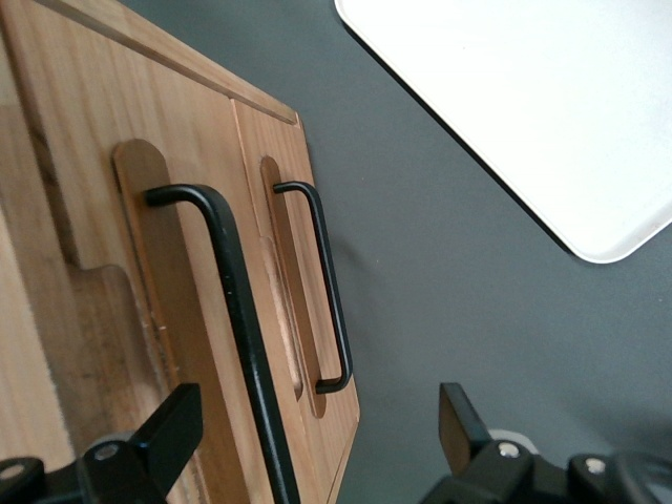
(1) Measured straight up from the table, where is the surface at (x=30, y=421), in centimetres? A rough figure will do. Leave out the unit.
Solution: 33
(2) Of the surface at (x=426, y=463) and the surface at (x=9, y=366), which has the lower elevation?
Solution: surface at (x=426, y=463)
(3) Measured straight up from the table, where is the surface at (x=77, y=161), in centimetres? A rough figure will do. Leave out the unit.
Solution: 30
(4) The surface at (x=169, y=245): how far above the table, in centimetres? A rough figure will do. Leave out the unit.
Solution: 27
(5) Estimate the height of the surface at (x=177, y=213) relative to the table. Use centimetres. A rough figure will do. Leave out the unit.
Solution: 26
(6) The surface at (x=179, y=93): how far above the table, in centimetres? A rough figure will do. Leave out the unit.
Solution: 23
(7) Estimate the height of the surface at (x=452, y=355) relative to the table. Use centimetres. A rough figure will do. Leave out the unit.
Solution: 0
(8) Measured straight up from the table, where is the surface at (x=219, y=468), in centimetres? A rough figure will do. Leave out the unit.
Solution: 28
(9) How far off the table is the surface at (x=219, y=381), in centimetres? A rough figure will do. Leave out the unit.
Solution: 26
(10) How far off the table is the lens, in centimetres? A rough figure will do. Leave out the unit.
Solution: 42
